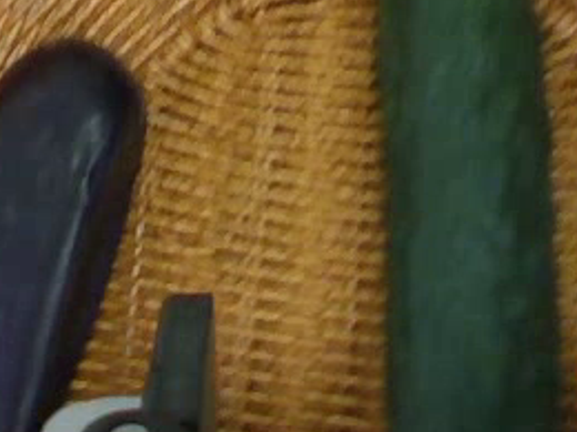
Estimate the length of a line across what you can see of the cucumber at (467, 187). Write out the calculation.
Actual span: about 3.5 cm
Endpoints: (387, 189), (551, 185)
Span in pixels = sqrt((551 - 387)^2 + (189 - 185)^2) = 164 px
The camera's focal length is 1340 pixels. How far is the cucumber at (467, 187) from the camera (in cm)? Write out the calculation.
Distance from the camera = focal length * actual span / span in pixels = 1340 * 3.5 / 164 = 28.6 cm
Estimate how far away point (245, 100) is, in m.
0.350
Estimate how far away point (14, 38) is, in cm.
35.2
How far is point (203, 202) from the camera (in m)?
0.348
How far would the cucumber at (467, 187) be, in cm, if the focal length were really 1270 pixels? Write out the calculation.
Distance from the camera = focal length * actual span / span in pixels = 1270 * 3.5 / 164 = 27.1 cm
